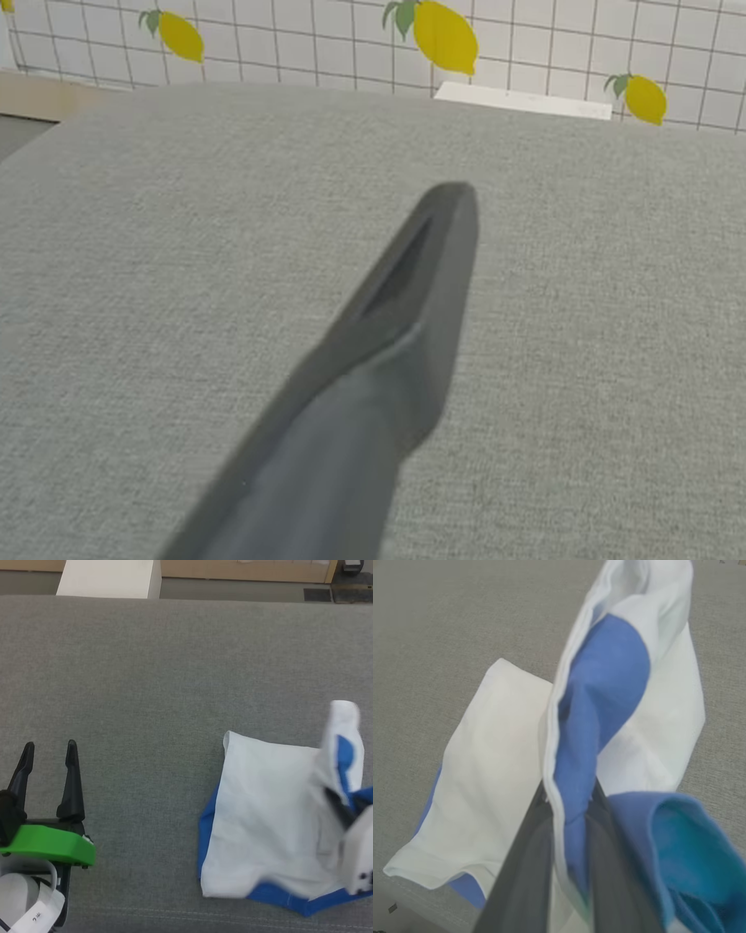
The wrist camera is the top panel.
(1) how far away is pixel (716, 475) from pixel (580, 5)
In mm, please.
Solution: 758 mm
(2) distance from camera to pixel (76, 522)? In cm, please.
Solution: 27.2 cm
